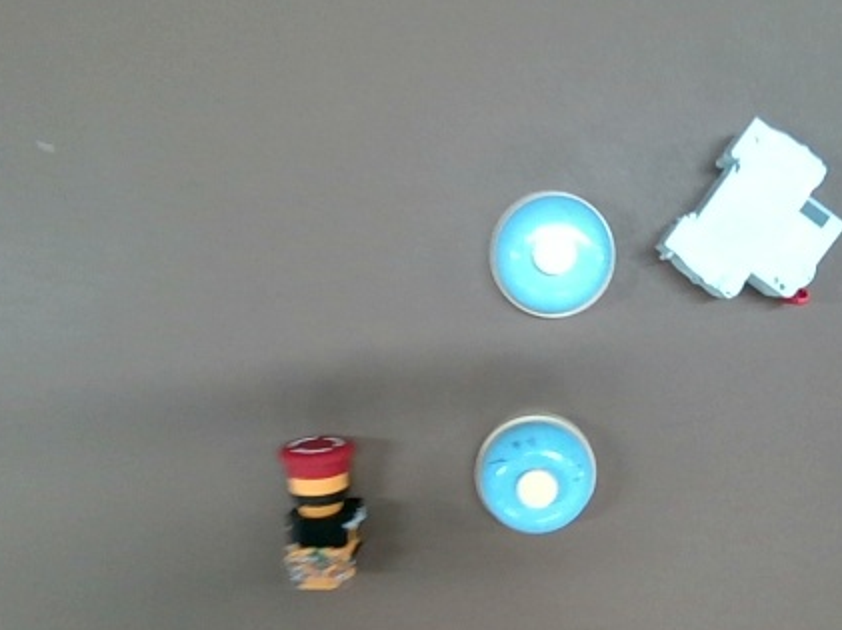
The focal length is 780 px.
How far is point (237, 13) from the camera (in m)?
0.392
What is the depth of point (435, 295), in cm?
41.2
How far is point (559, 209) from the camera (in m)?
0.373
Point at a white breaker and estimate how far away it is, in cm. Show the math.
Location: (759, 231)
Opposite edges: (714, 294), (813, 153)
Span in pixels = sqrt((813 - 714)**2 + (294 - 153)**2) = 172 px
True span ~ 8.0 cm
Distance = focal length * true span / span in pixels = 780 * 8.0 / 172 = 36.3 cm
